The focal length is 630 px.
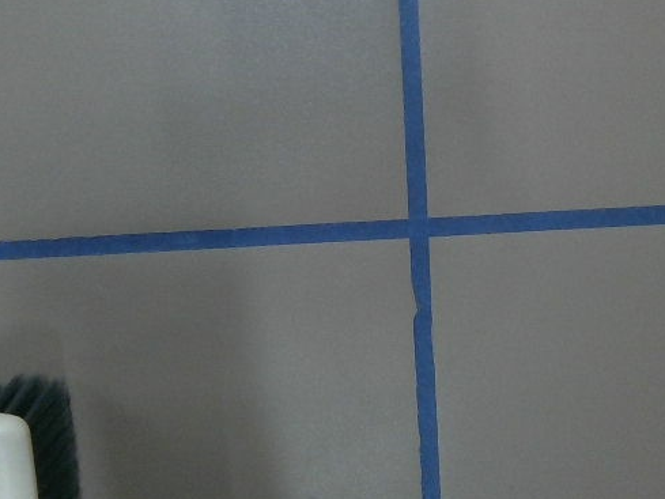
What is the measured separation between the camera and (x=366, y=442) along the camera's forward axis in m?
0.331

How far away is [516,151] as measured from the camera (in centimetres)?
32.3

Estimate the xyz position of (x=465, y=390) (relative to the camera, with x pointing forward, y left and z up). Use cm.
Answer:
(33.1, -6.9, -7.4)

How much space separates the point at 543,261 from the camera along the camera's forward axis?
32.7 centimetres

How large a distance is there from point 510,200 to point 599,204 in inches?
1.80

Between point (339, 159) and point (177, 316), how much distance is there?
0.116m

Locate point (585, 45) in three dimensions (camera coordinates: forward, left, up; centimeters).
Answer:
(32.1, -13.0, 10.5)

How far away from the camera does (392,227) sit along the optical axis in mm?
324

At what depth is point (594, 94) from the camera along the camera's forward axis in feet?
1.058

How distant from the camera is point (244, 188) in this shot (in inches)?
12.66

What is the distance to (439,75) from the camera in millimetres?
320

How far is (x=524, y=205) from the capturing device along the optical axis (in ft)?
1.067

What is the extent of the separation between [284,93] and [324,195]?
2.20 inches

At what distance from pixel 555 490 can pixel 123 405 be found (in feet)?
0.754

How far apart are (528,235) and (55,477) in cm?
27.5

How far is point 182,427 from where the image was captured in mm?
328

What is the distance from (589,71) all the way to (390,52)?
0.102 metres

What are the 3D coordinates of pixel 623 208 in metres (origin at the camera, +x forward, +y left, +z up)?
(0.326, -0.150, 0.021)
